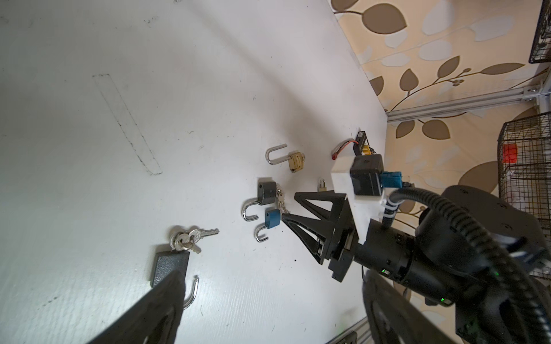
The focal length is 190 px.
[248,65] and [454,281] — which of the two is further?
[248,65]

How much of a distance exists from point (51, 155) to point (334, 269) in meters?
0.283

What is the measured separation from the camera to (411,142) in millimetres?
784

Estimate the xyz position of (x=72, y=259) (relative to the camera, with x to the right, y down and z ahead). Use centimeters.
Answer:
(-15.8, 6.4, 15.0)

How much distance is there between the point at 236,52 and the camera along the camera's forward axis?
0.855 ft

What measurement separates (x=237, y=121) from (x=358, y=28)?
1.587ft

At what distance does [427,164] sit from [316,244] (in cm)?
71.0

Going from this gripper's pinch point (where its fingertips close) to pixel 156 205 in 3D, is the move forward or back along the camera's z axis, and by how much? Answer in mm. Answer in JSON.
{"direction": "forward", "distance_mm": 97}

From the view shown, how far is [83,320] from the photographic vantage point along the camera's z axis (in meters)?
0.154

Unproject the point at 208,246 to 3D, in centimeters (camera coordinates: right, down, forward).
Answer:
(-8.0, 8.4, 23.1)

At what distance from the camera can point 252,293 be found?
28.1 centimetres

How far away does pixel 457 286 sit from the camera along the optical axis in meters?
0.196

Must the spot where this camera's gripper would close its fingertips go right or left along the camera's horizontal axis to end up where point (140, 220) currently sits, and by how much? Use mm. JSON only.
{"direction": "left", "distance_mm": 127}

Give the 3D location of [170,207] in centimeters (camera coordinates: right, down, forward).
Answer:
(-11.0, 3.5, 20.0)

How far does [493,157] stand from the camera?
2.032 feet

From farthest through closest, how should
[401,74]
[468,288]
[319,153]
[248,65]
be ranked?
[401,74], [319,153], [248,65], [468,288]

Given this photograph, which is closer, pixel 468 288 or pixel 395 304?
pixel 395 304

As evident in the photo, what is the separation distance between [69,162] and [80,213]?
3.9 cm

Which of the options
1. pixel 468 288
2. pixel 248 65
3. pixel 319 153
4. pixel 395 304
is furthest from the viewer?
pixel 319 153

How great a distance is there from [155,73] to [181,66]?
2.9 centimetres

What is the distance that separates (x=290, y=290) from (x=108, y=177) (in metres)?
0.315

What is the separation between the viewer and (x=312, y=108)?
1.293 ft

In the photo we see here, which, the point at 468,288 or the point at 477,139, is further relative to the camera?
the point at 477,139

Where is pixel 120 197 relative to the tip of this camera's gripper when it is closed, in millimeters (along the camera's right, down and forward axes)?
(-137, -30, 77)

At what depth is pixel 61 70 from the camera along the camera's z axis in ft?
0.478

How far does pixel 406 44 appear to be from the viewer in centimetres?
53.8

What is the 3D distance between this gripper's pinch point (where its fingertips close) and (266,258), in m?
0.221
